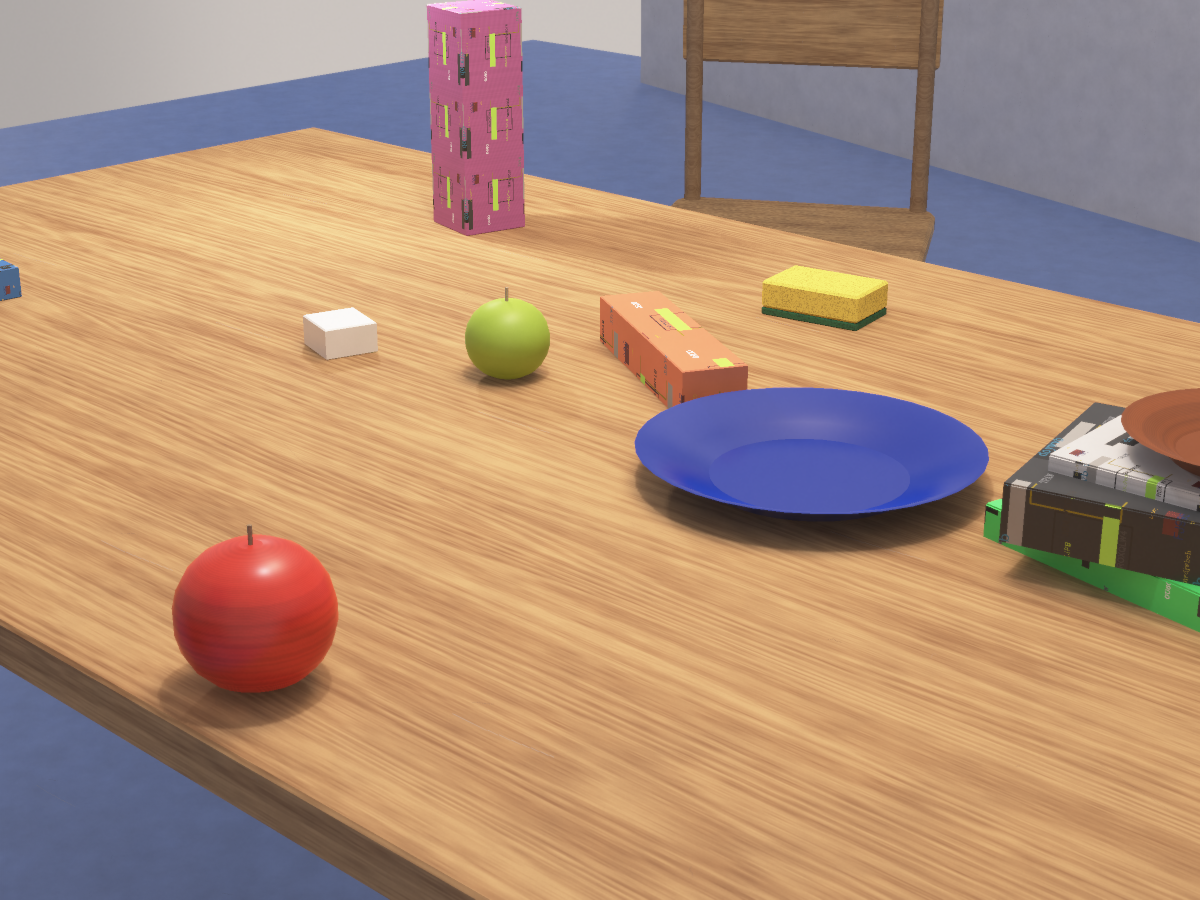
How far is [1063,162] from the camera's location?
5.11 metres

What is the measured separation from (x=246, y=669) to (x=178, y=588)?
2.18 inches

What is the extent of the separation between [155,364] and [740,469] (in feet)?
1.56

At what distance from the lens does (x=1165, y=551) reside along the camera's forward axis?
1.03 m

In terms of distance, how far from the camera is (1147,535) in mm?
1029

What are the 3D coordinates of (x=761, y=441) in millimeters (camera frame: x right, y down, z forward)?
(107, -6, 1271)

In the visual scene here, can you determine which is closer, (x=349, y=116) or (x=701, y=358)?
(x=701, y=358)

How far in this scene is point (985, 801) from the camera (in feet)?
2.83

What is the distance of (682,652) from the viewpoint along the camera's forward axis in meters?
1.00

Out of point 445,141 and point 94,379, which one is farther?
point 445,141

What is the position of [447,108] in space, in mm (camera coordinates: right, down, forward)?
(-139, -312, 1760)

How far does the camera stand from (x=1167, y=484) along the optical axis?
103.6 centimetres

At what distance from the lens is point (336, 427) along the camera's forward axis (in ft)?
4.29

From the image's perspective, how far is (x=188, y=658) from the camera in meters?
0.94

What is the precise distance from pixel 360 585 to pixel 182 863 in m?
1.26

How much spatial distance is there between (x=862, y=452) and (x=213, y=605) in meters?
0.49

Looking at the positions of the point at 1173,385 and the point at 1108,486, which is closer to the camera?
the point at 1108,486
